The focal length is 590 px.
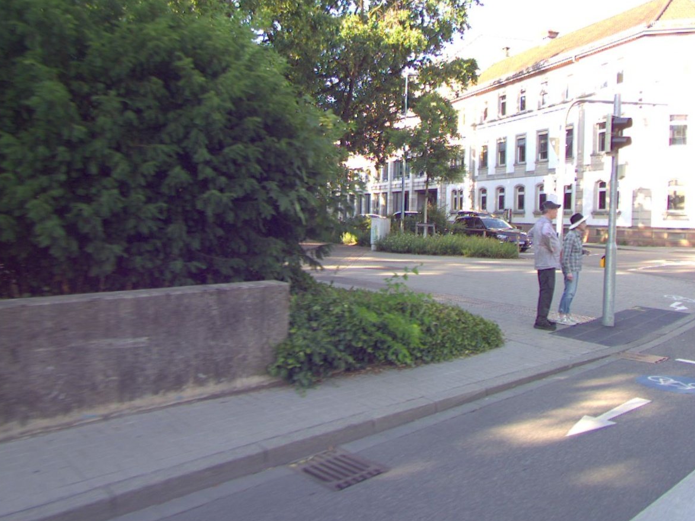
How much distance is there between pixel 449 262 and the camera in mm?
17919

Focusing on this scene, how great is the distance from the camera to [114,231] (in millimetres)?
4932

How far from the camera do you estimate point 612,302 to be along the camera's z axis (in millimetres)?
11400

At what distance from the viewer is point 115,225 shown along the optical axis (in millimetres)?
4912

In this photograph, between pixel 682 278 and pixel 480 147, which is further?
pixel 480 147

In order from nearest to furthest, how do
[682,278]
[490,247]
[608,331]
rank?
[608,331] < [682,278] < [490,247]

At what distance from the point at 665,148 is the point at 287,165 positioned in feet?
116

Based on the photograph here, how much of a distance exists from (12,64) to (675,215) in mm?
37598

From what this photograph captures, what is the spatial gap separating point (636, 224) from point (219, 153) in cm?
3603

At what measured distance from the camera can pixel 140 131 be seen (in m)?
5.03

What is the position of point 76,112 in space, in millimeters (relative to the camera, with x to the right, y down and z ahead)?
(-2154, -1133, 4455)

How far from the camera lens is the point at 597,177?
39.1 m

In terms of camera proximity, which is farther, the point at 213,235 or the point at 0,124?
the point at 213,235

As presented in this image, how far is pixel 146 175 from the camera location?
497 centimetres

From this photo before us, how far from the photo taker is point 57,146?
14.4 ft

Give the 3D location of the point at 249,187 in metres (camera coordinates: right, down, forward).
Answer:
(-1.05, -0.75, 6.21)

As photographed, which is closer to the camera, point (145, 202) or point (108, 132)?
point (108, 132)

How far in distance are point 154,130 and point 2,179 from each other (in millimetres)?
1330

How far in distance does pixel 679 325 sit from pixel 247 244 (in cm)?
719

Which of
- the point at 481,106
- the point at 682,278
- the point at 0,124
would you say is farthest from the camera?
the point at 481,106

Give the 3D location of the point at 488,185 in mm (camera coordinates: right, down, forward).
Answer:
(11828, -6143, 50830)

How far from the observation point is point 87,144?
4.55 meters

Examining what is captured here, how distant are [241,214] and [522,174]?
4509 cm
